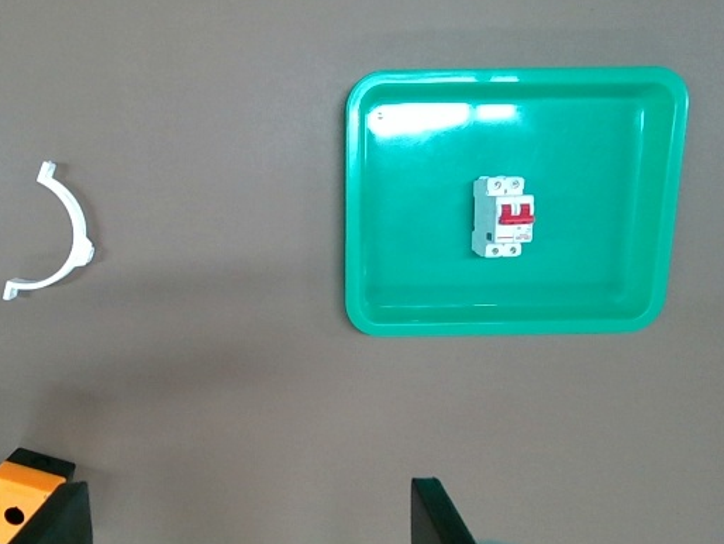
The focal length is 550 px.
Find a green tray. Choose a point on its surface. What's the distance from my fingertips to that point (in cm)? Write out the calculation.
Where the fingertips would meet: at (250, 489), depth ≈ 16.4 cm
Green tray: at (590, 137), depth ≈ 55.6 cm
Ahead = object depth - fingertip depth = 55.6 - 16.4 = 39.2 cm
Right of the fingertips ≈ 32.4 cm
Down from the fingertips ≈ -21.8 cm
Distance = √(ahead² + right² + down²) = √(39.2² + 32.4² + (-21.8)²) = 55.3 cm
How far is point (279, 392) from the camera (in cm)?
61.1
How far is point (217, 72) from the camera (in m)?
0.546
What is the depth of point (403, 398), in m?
0.612
